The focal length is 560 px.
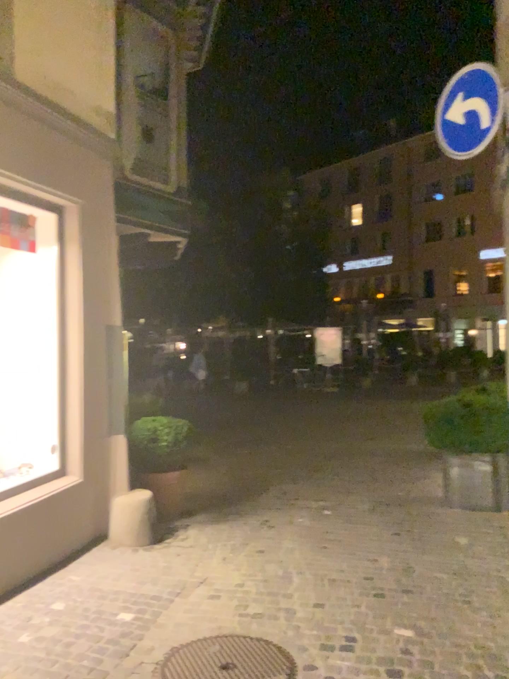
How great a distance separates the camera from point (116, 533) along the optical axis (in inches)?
184

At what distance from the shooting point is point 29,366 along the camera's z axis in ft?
15.5

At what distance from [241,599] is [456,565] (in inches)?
64.6

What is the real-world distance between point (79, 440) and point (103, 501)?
62 cm

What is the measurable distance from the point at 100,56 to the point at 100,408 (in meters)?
3.01

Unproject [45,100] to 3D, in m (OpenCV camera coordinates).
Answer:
(-1.50, -1.66, 4.02)

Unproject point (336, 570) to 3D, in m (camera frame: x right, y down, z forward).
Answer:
(0.61, 1.76, 4.12)

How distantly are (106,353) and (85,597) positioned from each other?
6.56 ft

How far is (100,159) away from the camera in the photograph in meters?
4.69

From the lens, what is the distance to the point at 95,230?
15.5 ft

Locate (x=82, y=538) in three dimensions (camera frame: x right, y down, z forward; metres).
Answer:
(-1.39, 1.67, 4.53)

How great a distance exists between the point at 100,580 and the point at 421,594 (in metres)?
2.22

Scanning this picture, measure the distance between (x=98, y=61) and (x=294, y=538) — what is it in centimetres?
437

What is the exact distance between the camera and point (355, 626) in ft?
10.7

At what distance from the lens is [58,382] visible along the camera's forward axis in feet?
15.4

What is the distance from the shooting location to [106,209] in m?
4.80

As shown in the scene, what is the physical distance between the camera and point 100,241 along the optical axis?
477cm

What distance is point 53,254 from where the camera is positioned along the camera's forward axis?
4.68 m
